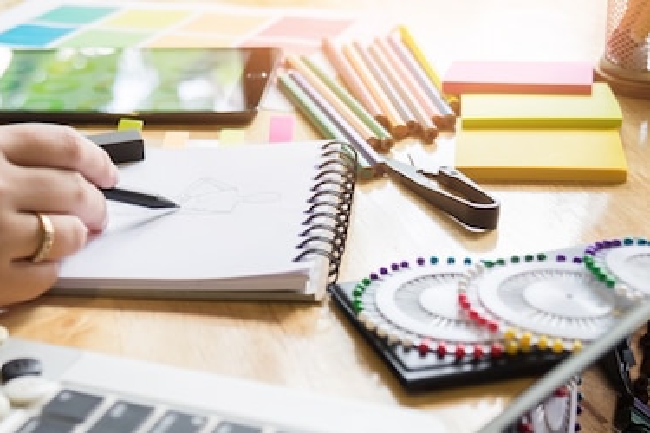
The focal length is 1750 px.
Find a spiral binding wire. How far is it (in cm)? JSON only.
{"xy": [330, 206], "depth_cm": 69.2}
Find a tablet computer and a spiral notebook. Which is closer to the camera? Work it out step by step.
Tablet computer: pixel (113, 85), depth ≈ 84.5 cm
Spiral notebook: pixel (224, 224), depth ≈ 69.2 cm
Comparison: 69.2 < 84.5
Answer: spiral notebook
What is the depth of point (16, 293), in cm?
65.8
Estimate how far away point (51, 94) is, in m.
0.840
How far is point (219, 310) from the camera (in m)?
0.656
